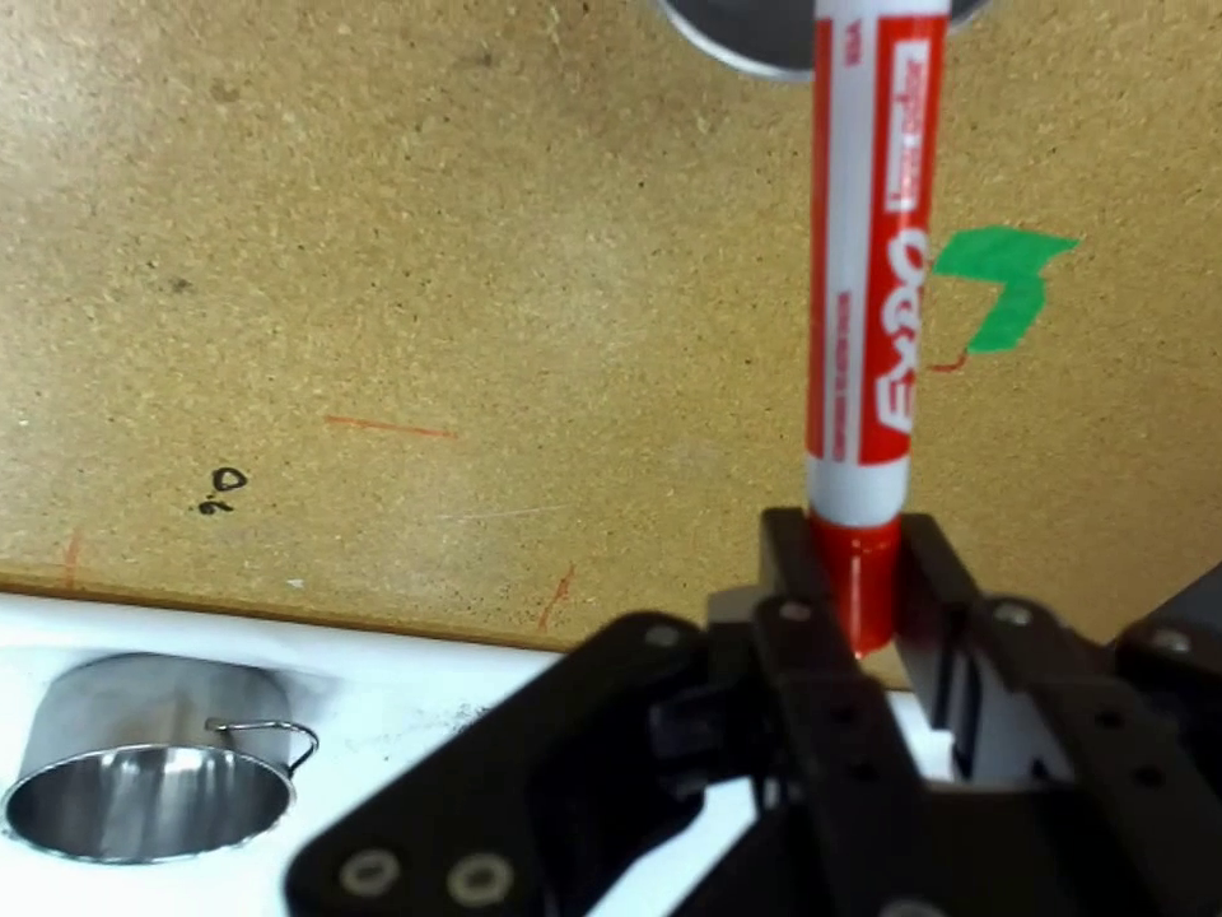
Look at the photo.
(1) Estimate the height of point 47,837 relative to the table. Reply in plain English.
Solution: It's 5.5 centimeters up.
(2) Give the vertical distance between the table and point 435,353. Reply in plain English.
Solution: Its height is 0.0 centimeters.
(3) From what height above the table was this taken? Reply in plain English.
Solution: The camera is at 28.7 centimeters.
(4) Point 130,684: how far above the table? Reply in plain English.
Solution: Its height is 2.4 centimeters.
